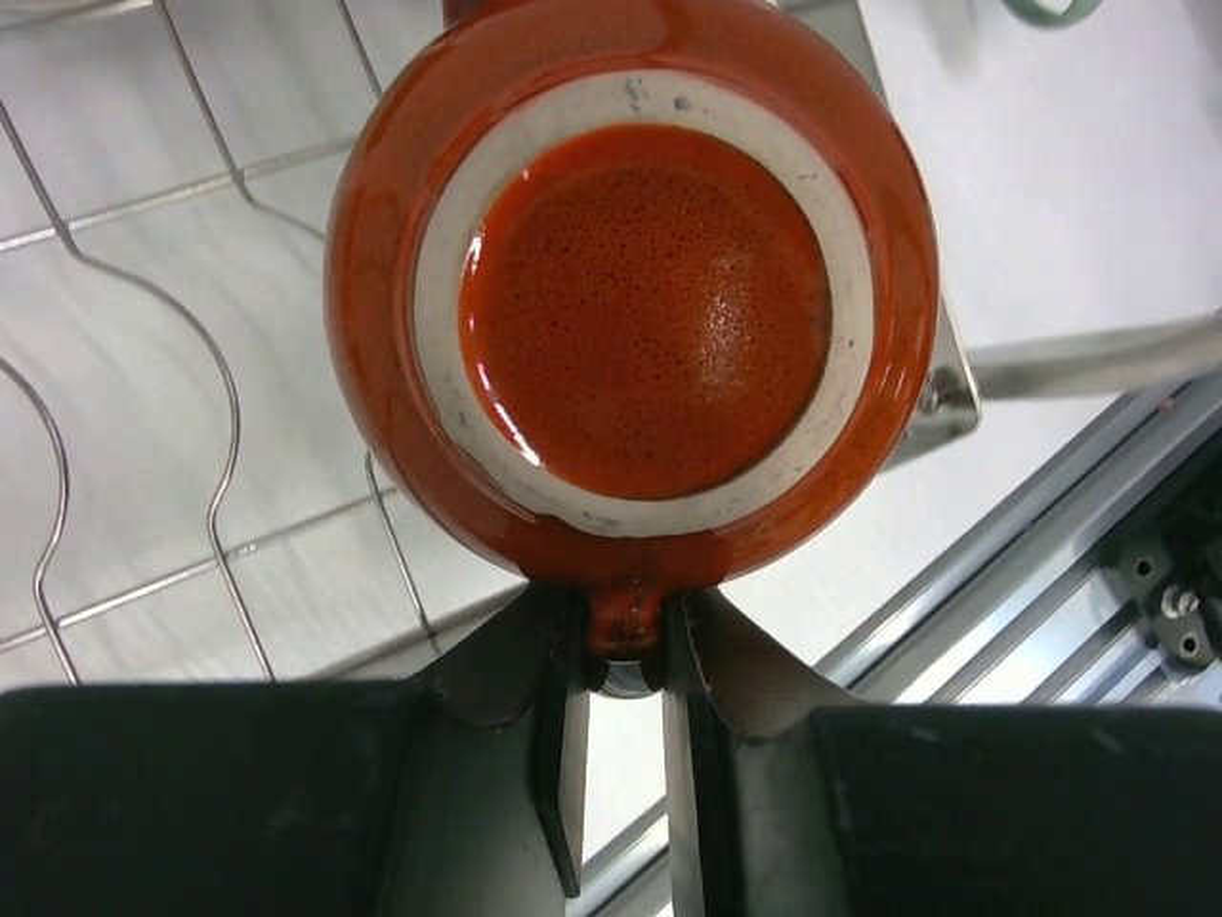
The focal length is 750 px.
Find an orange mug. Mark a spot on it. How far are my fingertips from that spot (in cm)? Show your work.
Where the fingertips would meet: pixel (625, 556), depth ≈ 14.9 cm
Orange mug: pixel (634, 258), depth ≈ 8.8 cm
Ahead = object depth - fingertip depth = 8.8 - 14.9 = -6.1 cm
Right of the fingertips ≈ 0.1 cm
Down from the fingertips ≈ -4.3 cm
Straight-line distance = sqrt(ahead^2 + right^2 + down^2) = sqrt((-6.1)^2 + 0.1^2 + (-4.3)^2) = 7.5 cm
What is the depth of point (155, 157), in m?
0.206
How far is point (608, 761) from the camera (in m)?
0.252
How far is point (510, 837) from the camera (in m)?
0.059
